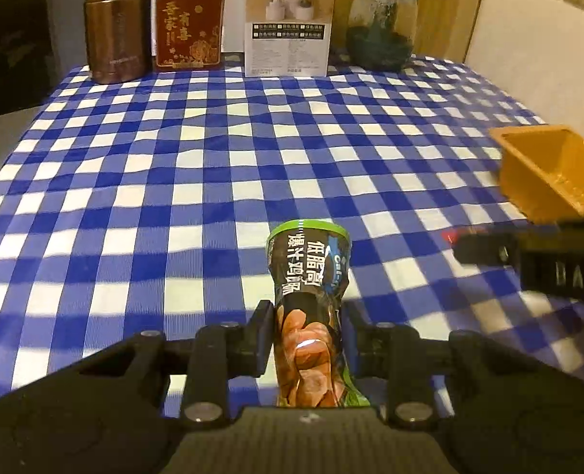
Out of the blue-checked table at (203, 167) and the green-topped snack pouch at (311, 296), the one further from the camera is the blue-checked table.
Pixel (372, 80) appears at a camera distance of 537mm.
The estimated depth of pixel (87, 53) from the camera is 443mm.
